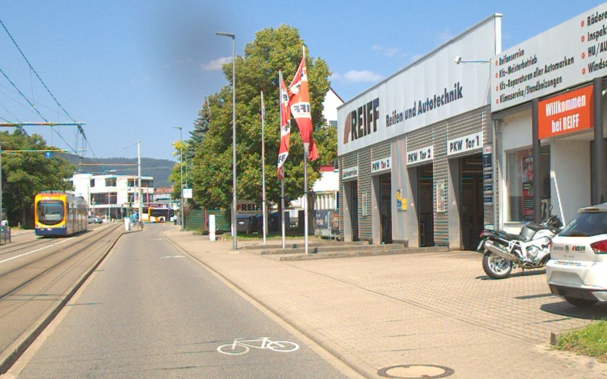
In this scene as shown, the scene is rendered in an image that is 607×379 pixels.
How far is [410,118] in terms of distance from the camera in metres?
32.0

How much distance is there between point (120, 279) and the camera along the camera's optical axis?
22.4 metres

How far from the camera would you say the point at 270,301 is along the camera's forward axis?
14631 millimetres

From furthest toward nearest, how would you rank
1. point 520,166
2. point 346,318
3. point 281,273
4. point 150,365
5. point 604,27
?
point 520,166, point 281,273, point 604,27, point 346,318, point 150,365

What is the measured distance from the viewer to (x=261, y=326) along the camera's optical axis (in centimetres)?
1193

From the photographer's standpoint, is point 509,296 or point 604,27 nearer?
point 509,296

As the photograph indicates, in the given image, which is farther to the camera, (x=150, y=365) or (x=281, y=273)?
(x=281, y=273)

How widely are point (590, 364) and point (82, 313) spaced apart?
9404 mm

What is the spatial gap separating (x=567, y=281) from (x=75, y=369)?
624cm

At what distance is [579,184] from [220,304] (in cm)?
1072

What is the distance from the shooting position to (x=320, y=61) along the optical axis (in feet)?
170

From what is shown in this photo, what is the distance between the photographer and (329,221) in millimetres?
47324

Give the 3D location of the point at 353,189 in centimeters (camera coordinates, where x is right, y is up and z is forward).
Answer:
(259, -1, 4302)

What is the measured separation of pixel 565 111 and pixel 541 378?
13.5 metres

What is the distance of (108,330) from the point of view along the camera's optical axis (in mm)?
12115

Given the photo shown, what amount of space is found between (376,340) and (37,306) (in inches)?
291

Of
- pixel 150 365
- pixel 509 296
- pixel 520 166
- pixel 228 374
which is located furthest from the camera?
pixel 520 166

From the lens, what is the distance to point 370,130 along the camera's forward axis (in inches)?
1472

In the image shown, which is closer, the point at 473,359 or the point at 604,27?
the point at 473,359

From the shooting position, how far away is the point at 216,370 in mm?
8533

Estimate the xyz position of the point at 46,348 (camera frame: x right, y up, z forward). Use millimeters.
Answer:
(-3210, -1904, 10589)

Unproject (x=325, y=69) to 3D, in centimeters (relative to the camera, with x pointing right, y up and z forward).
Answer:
(136, 701, 5156)

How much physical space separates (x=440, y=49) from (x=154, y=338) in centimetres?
2014
